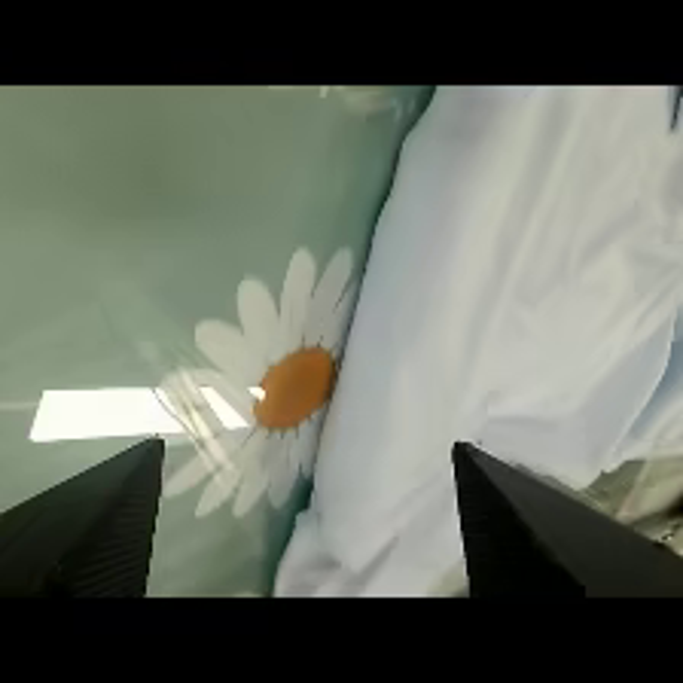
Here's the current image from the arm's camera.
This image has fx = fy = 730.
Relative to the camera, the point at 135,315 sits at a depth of two hundred nineteen millimetres.
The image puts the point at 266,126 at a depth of two hundred eighteen millimetres.
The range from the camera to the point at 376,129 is two hundred forty-eight millimetres.
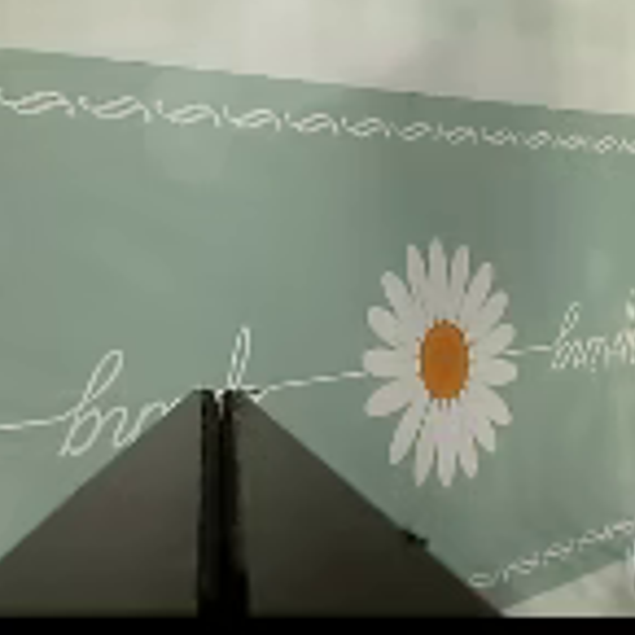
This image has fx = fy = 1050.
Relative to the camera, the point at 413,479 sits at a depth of five hundred four millimetres.
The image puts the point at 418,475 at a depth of five hundred six millimetres.
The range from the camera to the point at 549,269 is five hundred eighty-six millimetres.
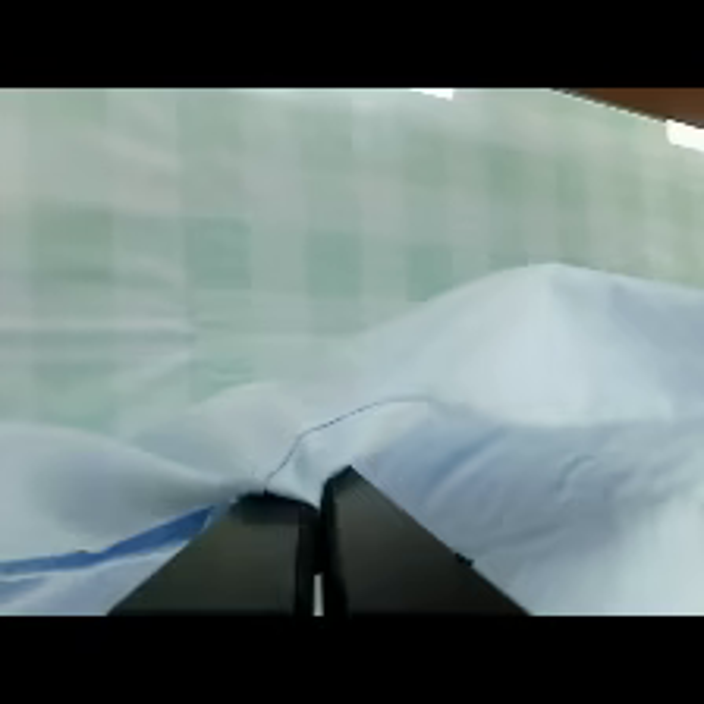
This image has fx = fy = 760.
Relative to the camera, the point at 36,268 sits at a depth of three hundred fifty-six millimetres.
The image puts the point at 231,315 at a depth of four hundred ten millimetres.
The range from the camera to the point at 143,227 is three hundred eighty-seven millimetres.
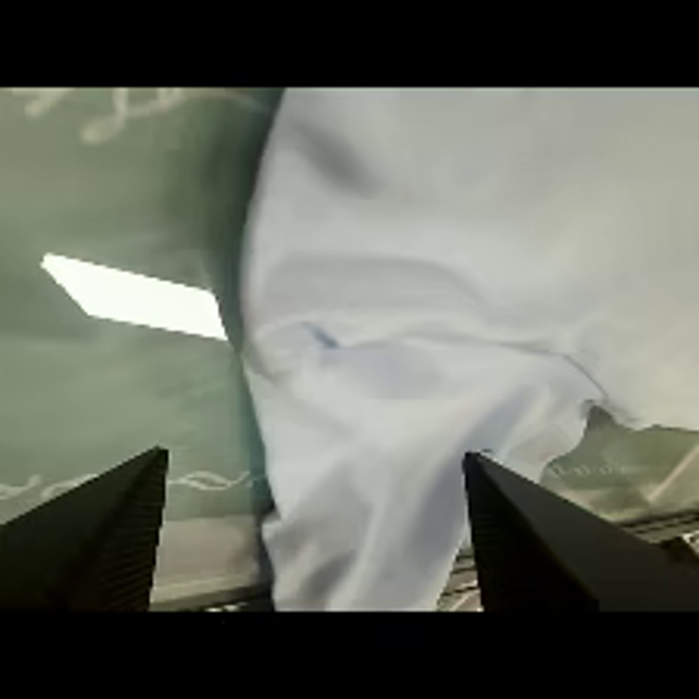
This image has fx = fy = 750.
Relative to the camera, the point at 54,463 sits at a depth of two hundred thirteen millimetres.
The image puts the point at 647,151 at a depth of two hundred forty-five millimetres.
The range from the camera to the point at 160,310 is one hundred ninety-one millimetres.
